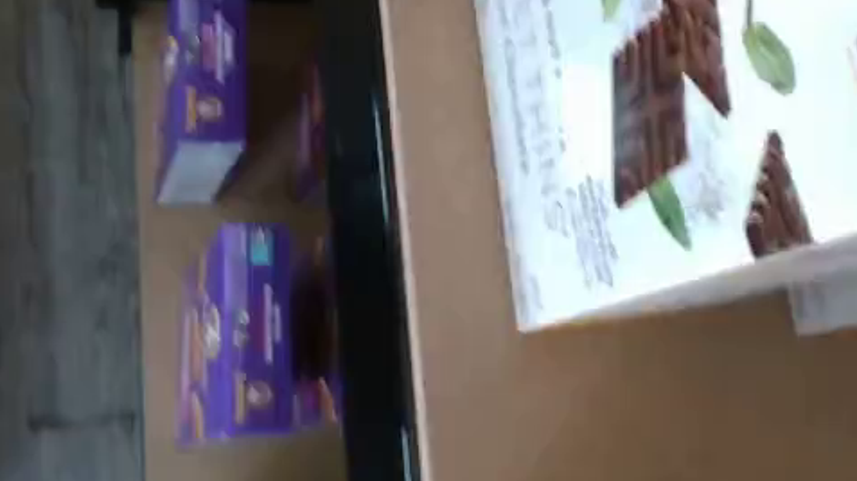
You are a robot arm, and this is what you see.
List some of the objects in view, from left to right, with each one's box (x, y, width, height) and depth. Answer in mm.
- purple box: [178, 224, 122, 221], 698 mm
- purple box: [293, 63, 32, 138], 898 mm

